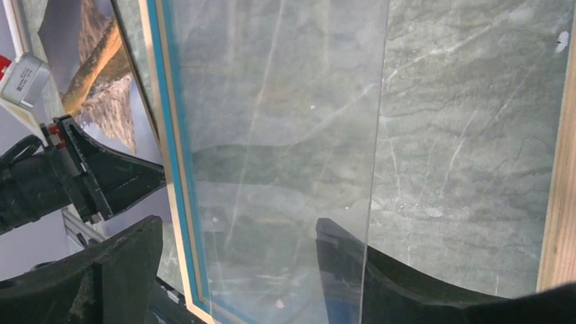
Looking at the gripper, is the thin brown board @ <561, 246> off to its left or its right?
From what I can see, right.

